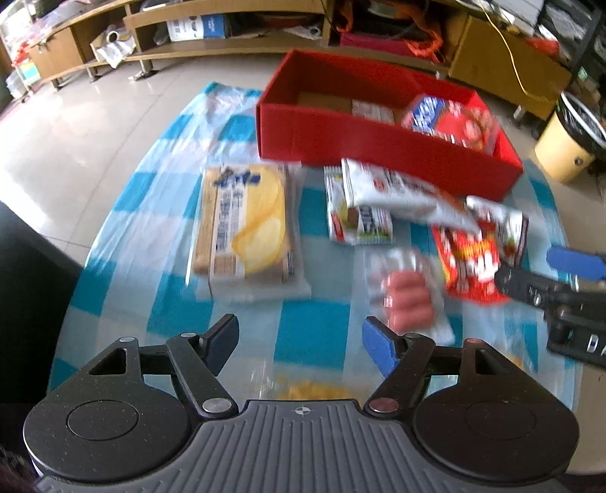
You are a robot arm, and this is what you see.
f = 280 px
### Which object, the yellow-printed wrapper at (315,390) or the white bag at (401,193), has more distance to the camera?
white bag

### Tell me the distance from the viewpoint to the yellow biscuit pack at (246,223). In cm, please.
23.1

### Work out how far the yellow-printed wrapper at (315,390) is from the yellow biscuit pack at (246,223). In cm, please.
14.4

### Camera-to-sausage pack at (408,295) range, in cm?
21.7

